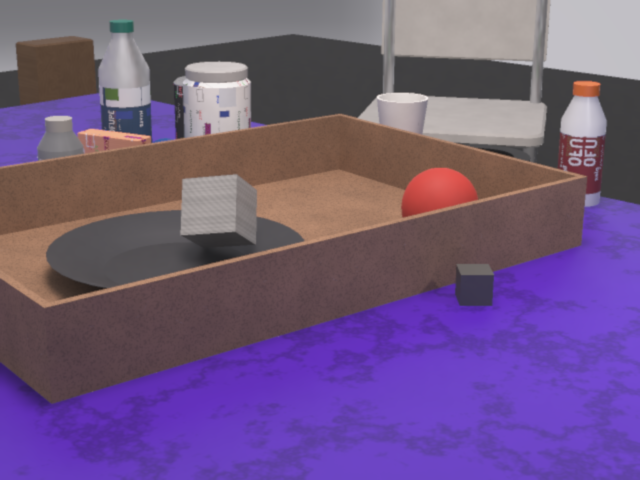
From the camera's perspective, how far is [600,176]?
1285mm

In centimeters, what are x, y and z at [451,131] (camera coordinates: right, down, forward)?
(29.6, -24.4, 245.1)

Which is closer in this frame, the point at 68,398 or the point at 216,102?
the point at 68,398

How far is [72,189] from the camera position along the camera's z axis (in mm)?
1197

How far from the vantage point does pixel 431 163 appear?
129.2 cm

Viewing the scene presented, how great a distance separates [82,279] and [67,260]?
67mm

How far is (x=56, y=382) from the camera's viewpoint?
2.587 ft

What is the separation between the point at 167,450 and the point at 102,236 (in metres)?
0.424

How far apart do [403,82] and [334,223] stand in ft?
15.058

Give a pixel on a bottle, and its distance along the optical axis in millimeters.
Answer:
(124, 84), 1349 millimeters

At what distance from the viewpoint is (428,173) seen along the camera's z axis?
3.638 feet

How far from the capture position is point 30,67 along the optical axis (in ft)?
8.205

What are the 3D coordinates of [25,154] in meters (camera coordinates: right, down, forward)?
(-0.409, -0.119, 1.512)

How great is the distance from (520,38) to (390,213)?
1.628 metres

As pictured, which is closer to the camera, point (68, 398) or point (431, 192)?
point (68, 398)

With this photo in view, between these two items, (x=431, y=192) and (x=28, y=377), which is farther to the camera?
(x=431, y=192)

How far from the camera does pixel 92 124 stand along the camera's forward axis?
1.702 meters

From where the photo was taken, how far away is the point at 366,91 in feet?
17.878
